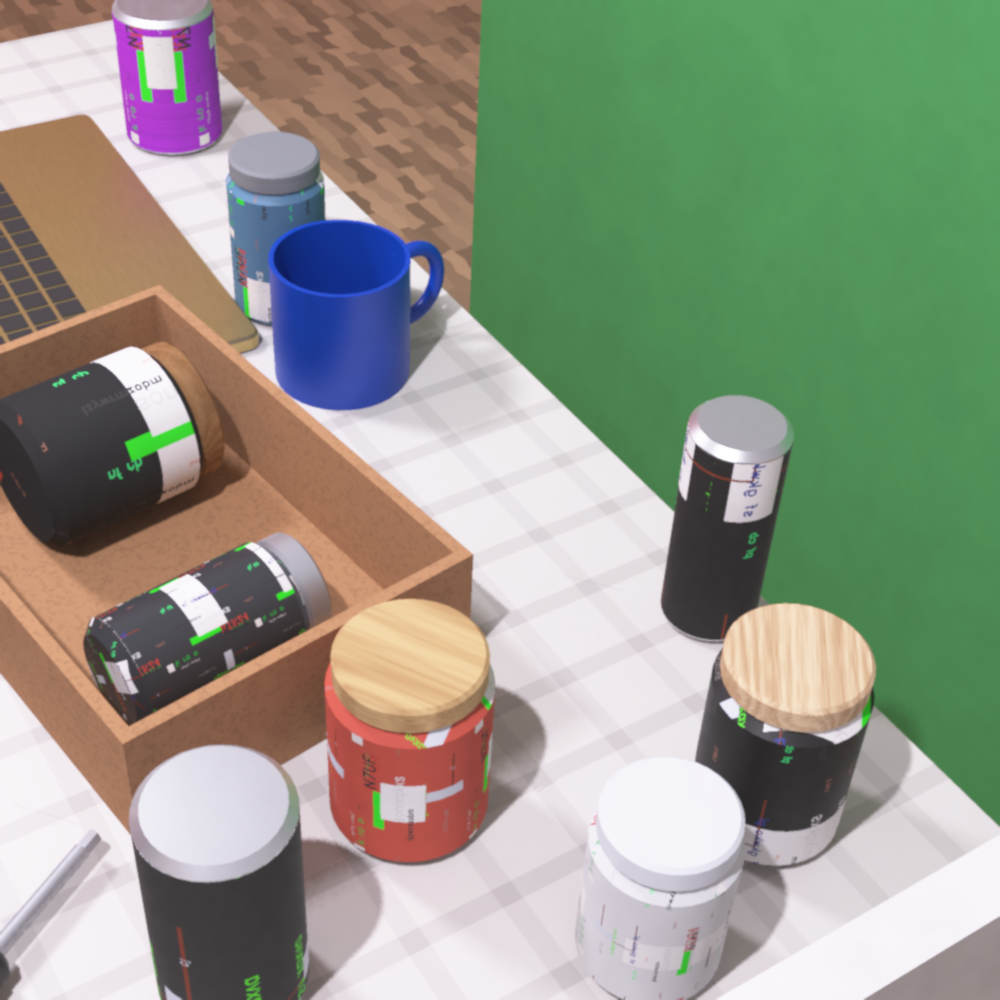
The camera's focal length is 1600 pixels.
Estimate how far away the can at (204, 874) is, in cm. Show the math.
True span ≈ 6.4 cm
Edges: (138, 879), (303, 869)
Span in the image = √((303 − 138)² + (879 − 869)²) = 165 px
Depth = focal length × true span ÷ span in the image = 1600 × 6.4 ÷ 165 = 62.1 cm
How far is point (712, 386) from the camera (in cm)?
149.9
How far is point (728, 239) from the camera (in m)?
1.404
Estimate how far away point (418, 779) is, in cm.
70.8
